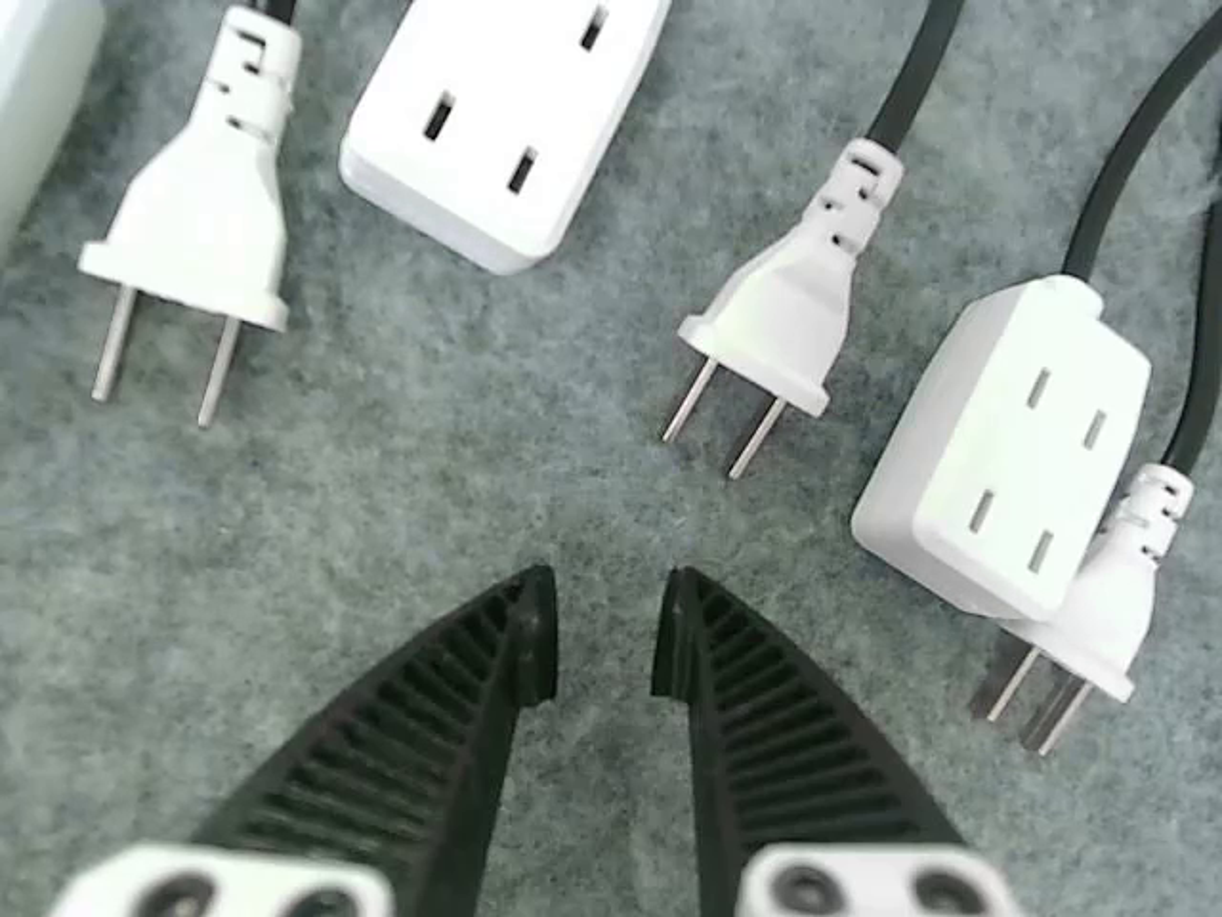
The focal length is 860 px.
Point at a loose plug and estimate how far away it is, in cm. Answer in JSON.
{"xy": [774, 325], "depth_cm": 13.6}
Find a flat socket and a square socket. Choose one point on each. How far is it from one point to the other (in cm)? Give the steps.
Flat socket: pixel (508, 125), depth ≈ 12.8 cm
Square socket: pixel (1003, 449), depth ≈ 14.0 cm
Gap in the image plane ≈ 9.2 cm
Depth gap = 14.0 − 12.8 = 1.2 cm
Distance = √(gap in the image plane² + depth gap²) = √(9.2² + 1.2²) = 9.3 cm
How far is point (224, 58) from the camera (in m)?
0.12
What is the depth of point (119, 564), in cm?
12.6
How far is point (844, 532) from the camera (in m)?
0.15
